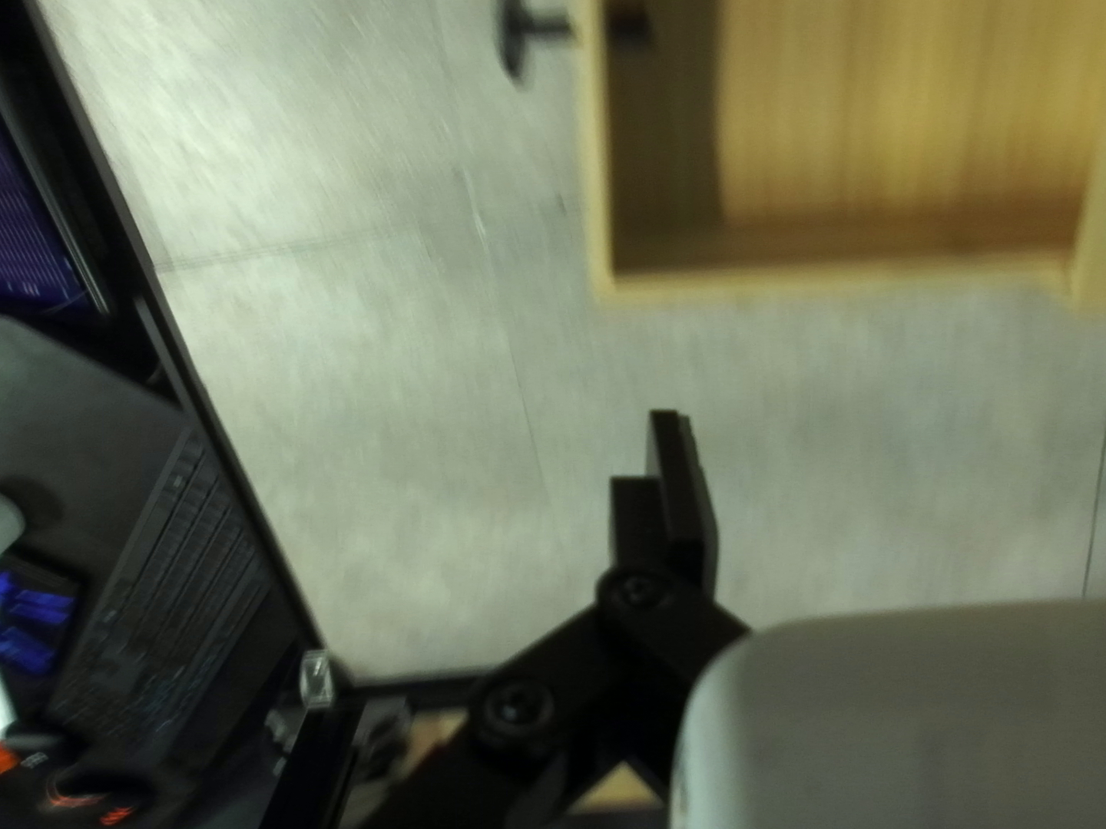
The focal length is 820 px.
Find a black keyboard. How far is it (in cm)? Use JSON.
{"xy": [190, 582], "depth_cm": 74.4}
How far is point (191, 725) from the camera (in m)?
0.865
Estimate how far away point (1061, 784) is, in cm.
6.4
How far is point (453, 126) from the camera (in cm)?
37.5
